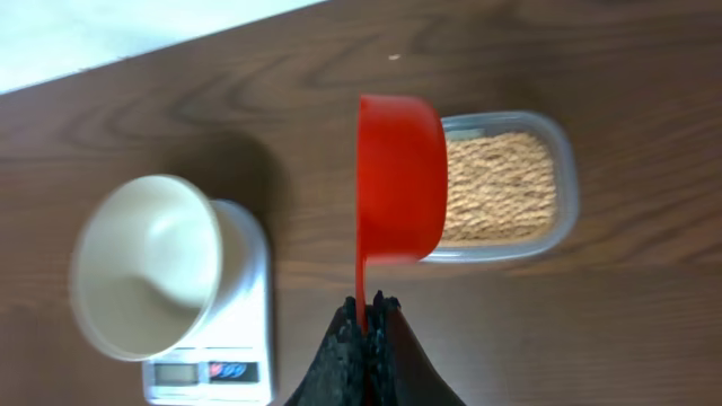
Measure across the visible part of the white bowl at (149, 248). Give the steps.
Real size ≈ 16.6 cm
Edges: (147, 176), (147, 358)
Size in the image = 358 - 176 = 182 px
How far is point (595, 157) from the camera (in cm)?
34.1
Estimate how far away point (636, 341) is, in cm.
30.7
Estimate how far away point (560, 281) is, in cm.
33.1
